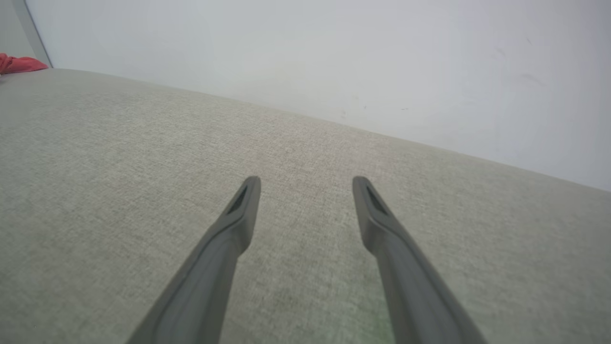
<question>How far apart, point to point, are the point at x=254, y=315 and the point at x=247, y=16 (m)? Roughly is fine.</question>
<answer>0.51 metres</answer>
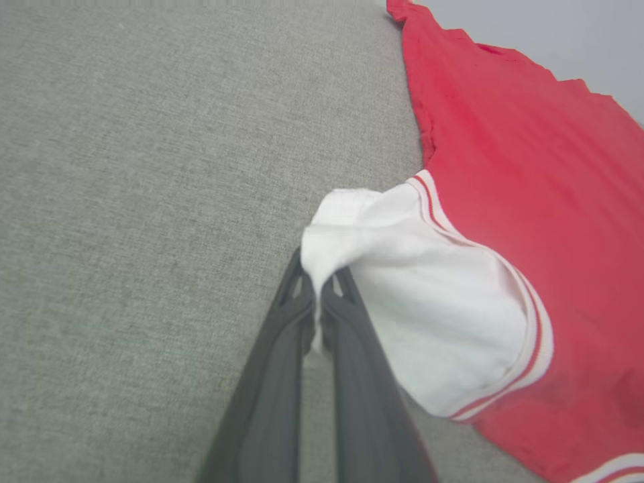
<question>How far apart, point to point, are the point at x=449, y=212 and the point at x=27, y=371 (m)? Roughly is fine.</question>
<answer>0.21 metres</answer>
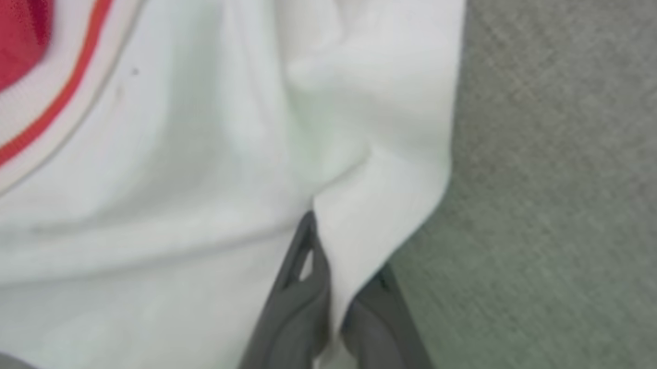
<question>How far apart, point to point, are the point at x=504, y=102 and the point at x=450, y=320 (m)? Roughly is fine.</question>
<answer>0.05 metres</answer>
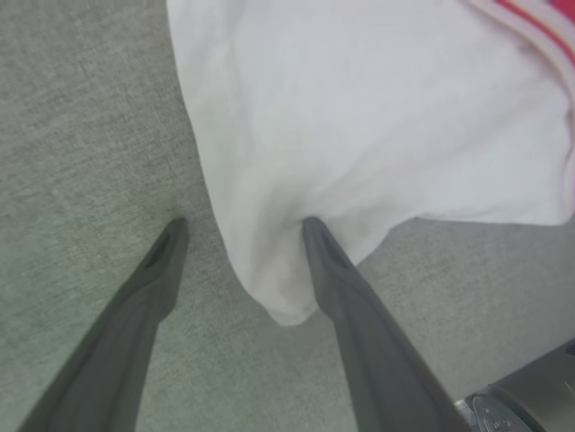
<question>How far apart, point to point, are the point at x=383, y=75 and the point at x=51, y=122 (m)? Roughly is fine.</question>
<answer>0.10 metres</answer>
